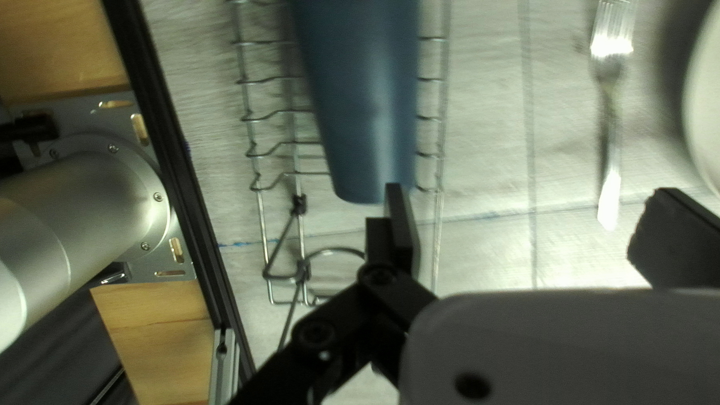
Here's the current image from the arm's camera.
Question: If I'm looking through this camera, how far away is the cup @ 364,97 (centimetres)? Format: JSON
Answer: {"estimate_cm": 24.8}

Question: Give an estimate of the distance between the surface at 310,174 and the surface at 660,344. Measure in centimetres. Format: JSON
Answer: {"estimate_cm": 29.9}

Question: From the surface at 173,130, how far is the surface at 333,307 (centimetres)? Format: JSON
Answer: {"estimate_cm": 29.8}

